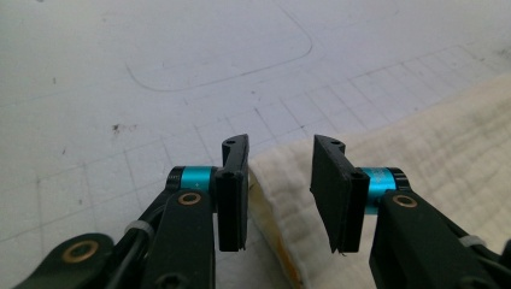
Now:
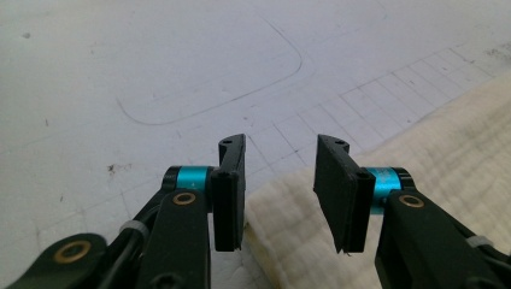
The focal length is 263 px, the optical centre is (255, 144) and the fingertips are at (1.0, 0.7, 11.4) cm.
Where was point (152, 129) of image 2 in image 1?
[159, 95]
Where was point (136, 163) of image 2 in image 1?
[141, 125]
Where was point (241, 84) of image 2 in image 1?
[251, 61]
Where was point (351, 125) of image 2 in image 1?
[358, 107]
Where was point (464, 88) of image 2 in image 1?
[473, 82]
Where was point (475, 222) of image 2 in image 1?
[478, 204]
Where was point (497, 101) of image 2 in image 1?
[506, 93]
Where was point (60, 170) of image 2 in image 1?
[65, 125]
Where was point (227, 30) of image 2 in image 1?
[239, 11]
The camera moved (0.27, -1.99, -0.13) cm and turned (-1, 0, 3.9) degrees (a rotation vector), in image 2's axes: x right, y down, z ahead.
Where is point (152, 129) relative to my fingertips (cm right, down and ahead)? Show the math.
Same point in image 1: (159, 95)
Lens distortion: small
With the camera's turn undone = (159, 95) rotated by (1, 0, -3.9) degrees = (155, 97)
Parallax in y = 97 - 129 = -32 px
Pixels from centre = 97 - 144 = -47 px
Depth = (focal length · move down - pixels from centre · move ahead) / parallax = (263 · (-1.99) - (-47) · (-0.13)) / (-32) = (-523.37 - 6.11) / (-32) = -529.48 / (-32) = 16.5 cm
Right of the camera = (x - centre x) · depth / focal length = (152 - 255) · 16.5 / 263 = -6.5 cm
Down from the camera = (y - centre y) · depth / focal length = (129 - 144) · 16.5 / 263 = -0.9 cm
Offset = (right, down, depth) - fingertips = (-6.5, -0.9, 16.5) - (1.0, 0.7, 11.4) = (-7.5, -1.6, 5.1) cm
Between the fingers? no
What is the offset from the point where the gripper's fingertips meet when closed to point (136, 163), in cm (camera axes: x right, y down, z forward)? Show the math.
Same point in image 1: (141, 125)
Lens distortion: small
With the camera's turn undone = (141, 125) rotated by (1, 0, -3.9) degrees = (140, 128)
Parallax in y = 128 - 163 = -35 px
Pixels from centre = 128 - 144 = -16 px
Depth = (focal length · move down - pixels from centre · move ahead) / parallax = (263 · (-1.99) - (-16) · (-0.13)) / (-35) = (-523.37 - 2.08) / (-35) = -525.45 / (-35) = 15.0 cm
Right of the camera = (x - centre x) · depth / focal length = (136 - 255) · 15.0 / 263 = -6.8 cm
Down from the camera = (y - centre y) · depth / focal length = (163 - 144) · 15.0 / 263 = 1.1 cm
Offset = (right, down, depth) - fingertips = (-6.8, 1.1, 15.0) - (1.0, 0.7, 11.4) = (-7.8, 0.4, 3.6) cm
Between the fingers? no
